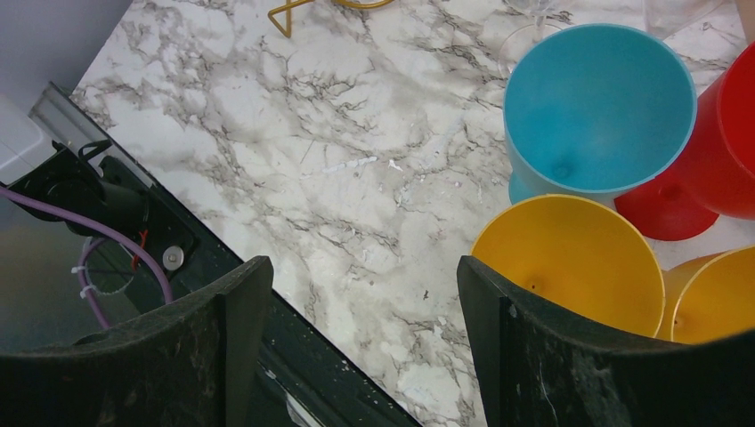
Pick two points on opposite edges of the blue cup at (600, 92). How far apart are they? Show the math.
True size ≈ 8.6 cm
Edge pixels: (595, 200), (604, 24)
Size in pixels = √((604 - 595)² + (200 - 24)²) = 176 px
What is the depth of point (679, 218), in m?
0.295
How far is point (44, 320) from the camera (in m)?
0.493
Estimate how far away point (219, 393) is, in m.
0.100
